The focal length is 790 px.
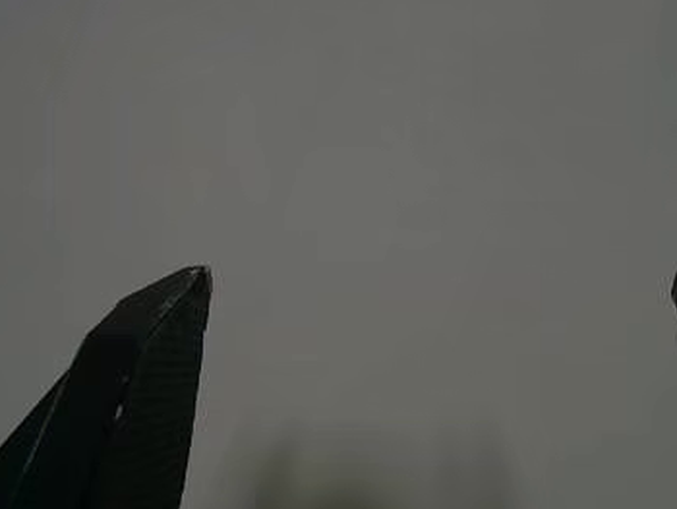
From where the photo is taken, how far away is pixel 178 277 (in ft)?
0.36

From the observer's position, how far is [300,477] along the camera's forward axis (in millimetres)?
299

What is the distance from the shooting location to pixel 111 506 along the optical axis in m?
0.07

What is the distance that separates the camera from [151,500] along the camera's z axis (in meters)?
0.08

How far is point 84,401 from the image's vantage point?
0.257 feet

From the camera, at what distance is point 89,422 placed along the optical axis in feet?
0.25
